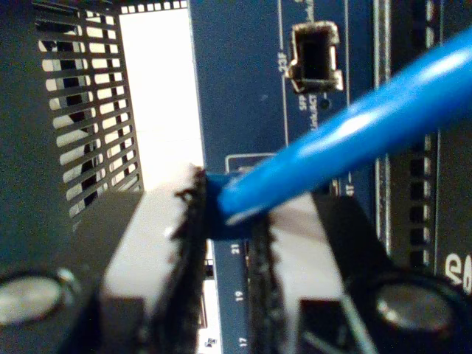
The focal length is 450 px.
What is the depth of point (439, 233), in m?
0.111
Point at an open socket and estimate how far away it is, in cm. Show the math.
Location: (315, 57)
Endpoints: (308, 21), (316, 93)
Span in pixels = √((316 − 308)² + (93 − 21)²) = 72 px
True span ≈ 1.8 cm
Distance from the camera = focal length × true span / span in pixels = 450 × 1.8 / 72 = 11.2 cm
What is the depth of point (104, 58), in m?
0.477
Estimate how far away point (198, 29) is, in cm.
11.4
